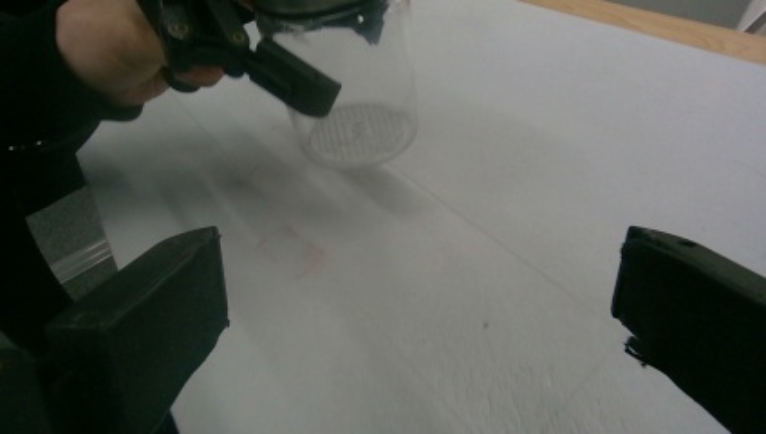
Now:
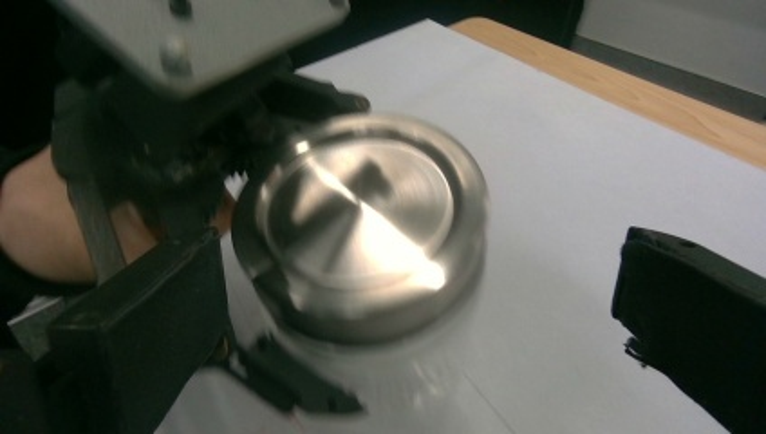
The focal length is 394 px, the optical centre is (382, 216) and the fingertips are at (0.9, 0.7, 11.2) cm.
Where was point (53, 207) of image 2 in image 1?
[103, 12]
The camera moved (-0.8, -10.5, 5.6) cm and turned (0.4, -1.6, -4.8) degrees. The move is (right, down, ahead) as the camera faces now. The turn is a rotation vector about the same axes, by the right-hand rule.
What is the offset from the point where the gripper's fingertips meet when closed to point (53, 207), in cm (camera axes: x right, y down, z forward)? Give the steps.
Same point in image 1: (103, 12)
Lens distortion: small
With the camera's turn undone = (103, 12) rotated by (-0.4, 1.6, 4.8) degrees = (138, -2)
Parallax in y = -2 - 207 = -209 px
Pixels from centre = -2 - 216 = -218 px
Depth = (focal length · move down - pixels from centre · move ahead) / parallax = (394 · (-10.5) - (-218) · 5.6) / (-209) = (-4137 - (-1220.8)) / (-209) = -2916.2 / (-209) = 14.0 cm
Right of the camera = (x - centre x) · depth / focal length = (53 - 382) · 14.0 / 394 = -11.7 cm
Down from the camera = (y - centre y) · depth / focal length = (207 - 216) · 14.0 / 394 = -0.3 cm
Offset = (right, down, depth) - fingertips = (-11.7, -0.3, 14.0) - (0.9, 0.7, 11.2) = (-12.6, -1.0, 2.8) cm
Between the fingers? no
